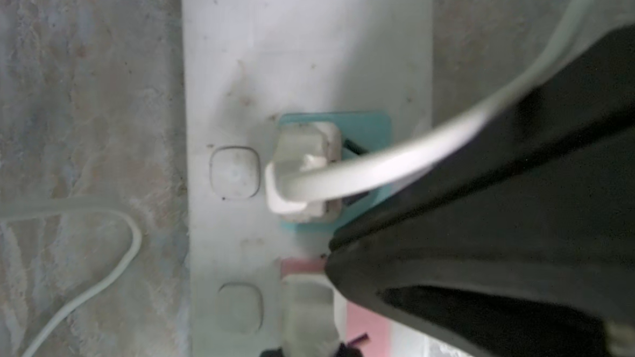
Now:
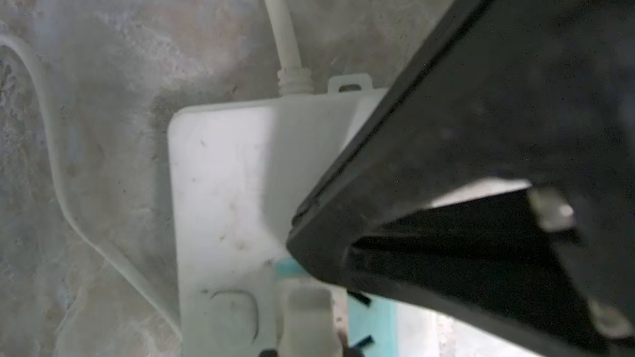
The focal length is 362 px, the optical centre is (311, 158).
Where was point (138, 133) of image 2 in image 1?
[145, 15]
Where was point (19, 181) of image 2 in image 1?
[31, 63]
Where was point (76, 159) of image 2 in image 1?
[86, 41]
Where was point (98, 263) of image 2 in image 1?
[103, 142]
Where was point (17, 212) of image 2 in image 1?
[28, 93]
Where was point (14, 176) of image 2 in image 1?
[27, 57]
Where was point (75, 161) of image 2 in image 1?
[85, 42]
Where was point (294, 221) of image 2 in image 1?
moved
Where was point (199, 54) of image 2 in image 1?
out of view
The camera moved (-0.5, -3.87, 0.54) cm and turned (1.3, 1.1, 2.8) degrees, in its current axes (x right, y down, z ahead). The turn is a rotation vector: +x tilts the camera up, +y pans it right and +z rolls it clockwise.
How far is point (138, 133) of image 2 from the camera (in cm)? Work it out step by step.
In image 1: (145, 15)
Lens distortion: small, but non-square pixels can throw off triangulation
Depth by eye: about 14.2 cm
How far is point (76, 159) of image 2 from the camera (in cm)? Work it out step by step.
In image 1: (86, 41)
Lens distortion: small, but non-square pixels can throw off triangulation
Depth by eye: about 14.6 cm
